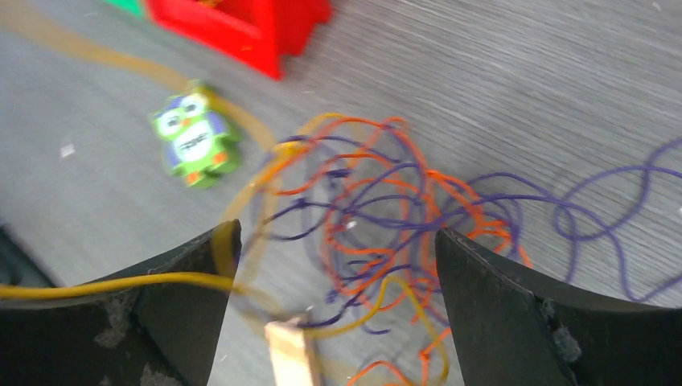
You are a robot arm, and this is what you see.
Q: hmm, the wooden block... left of my hand or right?
A: left
